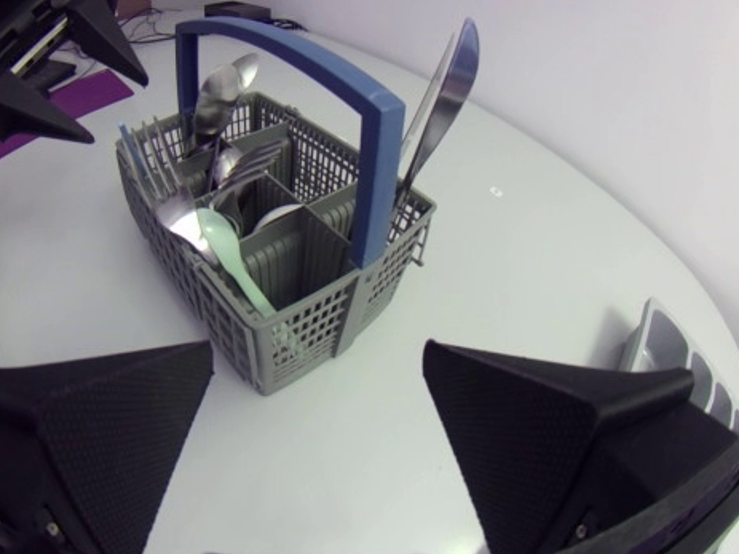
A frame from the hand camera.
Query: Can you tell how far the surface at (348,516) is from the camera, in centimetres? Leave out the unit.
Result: 21.2
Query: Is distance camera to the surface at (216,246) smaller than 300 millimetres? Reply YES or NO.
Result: YES
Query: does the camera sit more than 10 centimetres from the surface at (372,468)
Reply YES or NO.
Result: YES
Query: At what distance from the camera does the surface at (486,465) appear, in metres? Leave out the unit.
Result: 0.072
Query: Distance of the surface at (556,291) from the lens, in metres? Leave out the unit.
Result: 0.385
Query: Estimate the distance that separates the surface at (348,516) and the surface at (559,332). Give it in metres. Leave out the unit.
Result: 0.274
